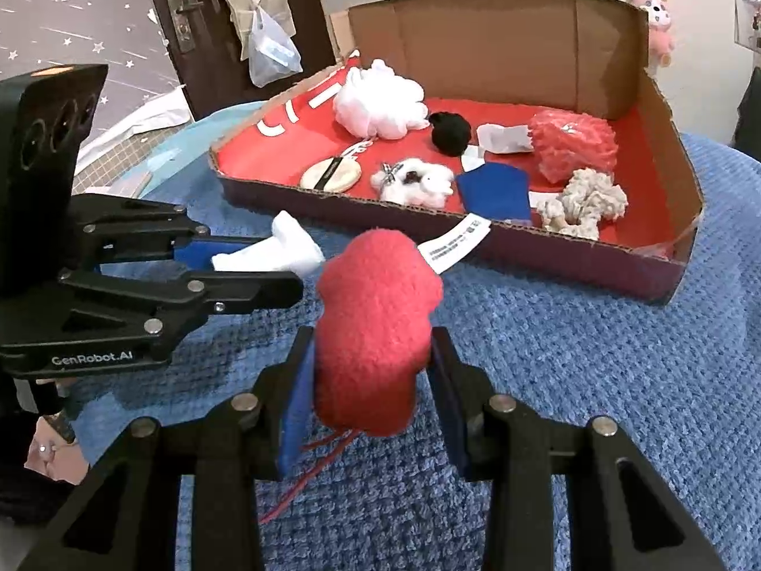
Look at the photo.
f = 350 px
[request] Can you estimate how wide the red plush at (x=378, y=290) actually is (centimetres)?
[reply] 3.6 cm
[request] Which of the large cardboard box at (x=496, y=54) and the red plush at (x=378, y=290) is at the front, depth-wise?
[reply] The red plush
